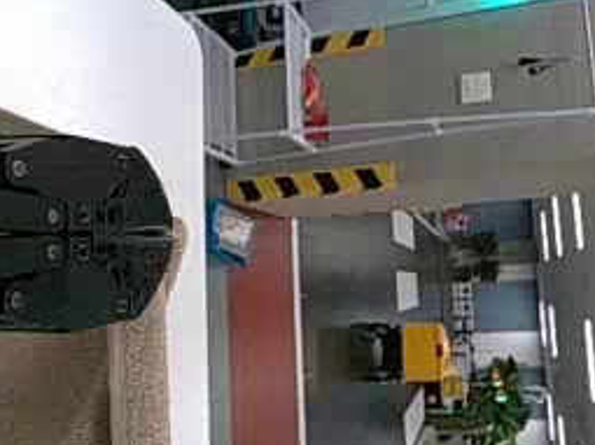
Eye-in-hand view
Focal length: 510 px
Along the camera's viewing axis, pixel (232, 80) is 240 centimeters out.
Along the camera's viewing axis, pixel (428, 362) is 454 centimeters out.
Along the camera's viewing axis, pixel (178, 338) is 59 centimeters out.
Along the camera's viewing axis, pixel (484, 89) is 202 centimeters out.
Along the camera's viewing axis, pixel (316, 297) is 353 centimeters out.
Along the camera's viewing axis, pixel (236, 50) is 253 centimeters out.
